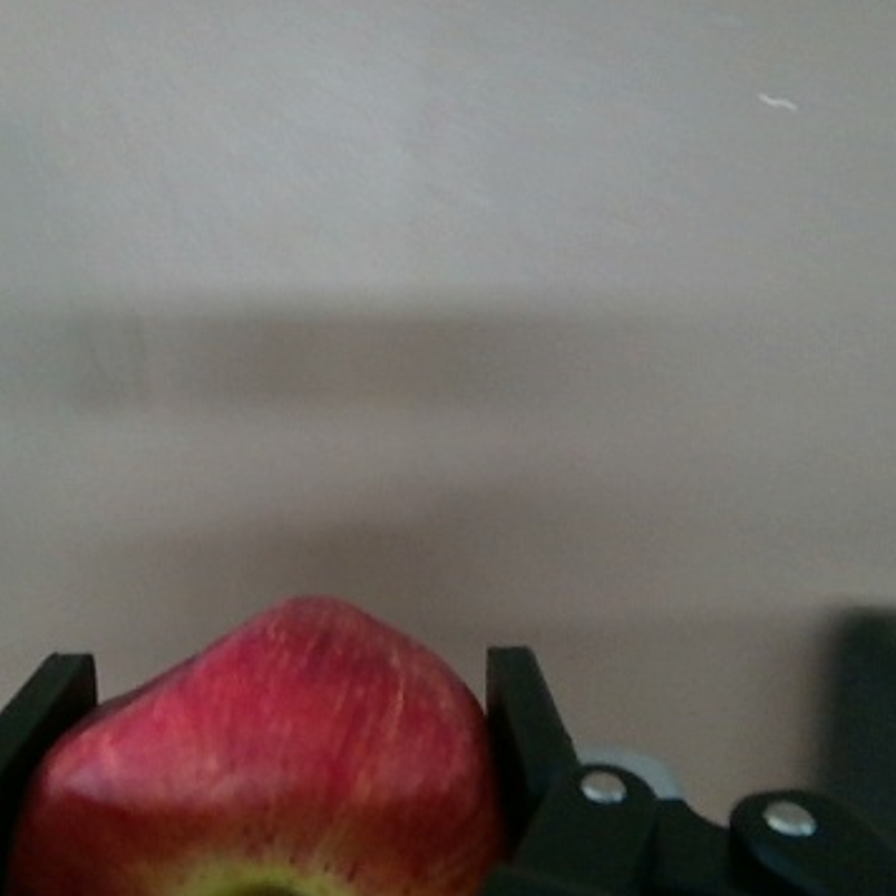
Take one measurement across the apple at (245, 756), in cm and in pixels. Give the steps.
Real span ≈ 5.9 cm
Edges: (46, 756), (489, 756)
Span in pixels = 489 − 46 = 443 px
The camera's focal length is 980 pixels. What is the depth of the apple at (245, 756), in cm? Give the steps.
Distance = focal length × real span / span in pixels = 980 × 5.9 / 443 = 13.1 cm
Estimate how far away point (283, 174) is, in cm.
29.1
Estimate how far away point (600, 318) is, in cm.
29.5
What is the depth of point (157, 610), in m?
0.31
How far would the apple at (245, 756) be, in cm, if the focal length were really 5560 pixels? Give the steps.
Distance = focal length × real span / span in pixels = 5560 × 5.9 / 443 = 74.0 cm
